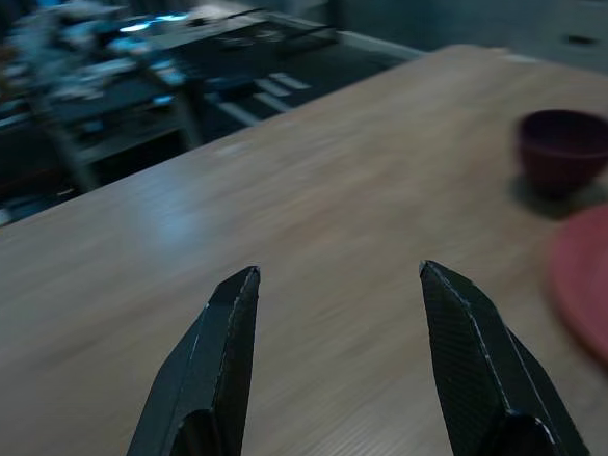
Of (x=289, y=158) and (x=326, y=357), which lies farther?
(x=289, y=158)

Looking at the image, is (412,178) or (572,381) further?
(412,178)

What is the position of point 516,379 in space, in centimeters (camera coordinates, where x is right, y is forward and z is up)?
(3.5, 7.0, -2.5)

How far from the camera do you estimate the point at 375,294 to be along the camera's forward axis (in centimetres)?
35.2

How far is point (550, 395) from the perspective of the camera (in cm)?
7.0

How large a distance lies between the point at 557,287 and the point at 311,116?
416mm

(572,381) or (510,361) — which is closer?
(510,361)

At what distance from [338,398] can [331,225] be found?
0.183m

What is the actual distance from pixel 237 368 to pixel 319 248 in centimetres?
32.5

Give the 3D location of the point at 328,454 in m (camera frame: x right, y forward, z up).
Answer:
(0.015, 0.260, -0.139)

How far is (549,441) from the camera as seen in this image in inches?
2.49

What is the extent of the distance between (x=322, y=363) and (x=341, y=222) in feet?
0.527

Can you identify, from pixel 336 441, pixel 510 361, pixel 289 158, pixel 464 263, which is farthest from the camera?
pixel 289 158

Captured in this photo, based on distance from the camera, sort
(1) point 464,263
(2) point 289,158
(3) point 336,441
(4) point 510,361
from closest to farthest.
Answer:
(4) point 510,361, (3) point 336,441, (1) point 464,263, (2) point 289,158

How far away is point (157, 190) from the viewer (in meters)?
0.522

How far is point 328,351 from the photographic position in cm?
31.5

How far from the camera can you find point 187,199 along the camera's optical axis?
497mm

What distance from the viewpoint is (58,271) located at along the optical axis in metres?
0.427

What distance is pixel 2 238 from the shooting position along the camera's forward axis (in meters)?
0.489

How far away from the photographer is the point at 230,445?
0.075 meters

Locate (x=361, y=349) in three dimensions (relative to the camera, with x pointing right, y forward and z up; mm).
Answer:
(42, 313, -90)

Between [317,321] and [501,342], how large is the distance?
269 millimetres

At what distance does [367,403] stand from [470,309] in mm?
222
